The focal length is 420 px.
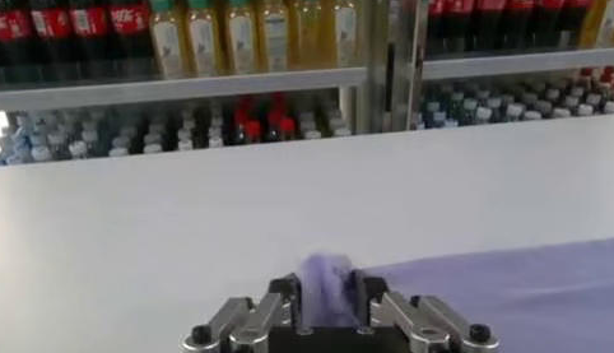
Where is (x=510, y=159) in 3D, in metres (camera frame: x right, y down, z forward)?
(0.174, -0.014, 0.361)

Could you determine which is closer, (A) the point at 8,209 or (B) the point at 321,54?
(A) the point at 8,209

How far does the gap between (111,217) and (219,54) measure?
62.6 centimetres

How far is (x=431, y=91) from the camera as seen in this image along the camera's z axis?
117.2cm

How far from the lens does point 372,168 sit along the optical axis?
1.147ft

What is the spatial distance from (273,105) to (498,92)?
0.64m

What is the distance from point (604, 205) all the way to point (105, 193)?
369 mm

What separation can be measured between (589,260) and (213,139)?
0.79 metres

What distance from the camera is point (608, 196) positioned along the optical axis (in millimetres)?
307

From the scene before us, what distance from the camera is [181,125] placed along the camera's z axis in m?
1.06

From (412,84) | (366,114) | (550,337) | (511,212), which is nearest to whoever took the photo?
(550,337)

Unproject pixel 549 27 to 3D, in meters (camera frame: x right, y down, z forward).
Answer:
(0.544, -0.333, 0.952)

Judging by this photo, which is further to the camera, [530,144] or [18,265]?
[530,144]

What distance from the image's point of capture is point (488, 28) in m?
0.94

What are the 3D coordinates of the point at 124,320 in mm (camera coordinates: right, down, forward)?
(-95, 75, 214)

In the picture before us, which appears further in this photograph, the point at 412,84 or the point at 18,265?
the point at 412,84

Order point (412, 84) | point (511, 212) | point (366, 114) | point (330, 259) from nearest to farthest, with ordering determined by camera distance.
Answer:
point (330, 259) < point (511, 212) < point (412, 84) < point (366, 114)

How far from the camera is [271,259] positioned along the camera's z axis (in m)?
0.25

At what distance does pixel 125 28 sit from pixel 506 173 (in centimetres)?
74.3

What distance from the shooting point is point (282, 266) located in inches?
9.75

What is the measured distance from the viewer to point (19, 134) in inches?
39.25

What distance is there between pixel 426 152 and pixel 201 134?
0.72m

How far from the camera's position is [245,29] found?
2.760ft
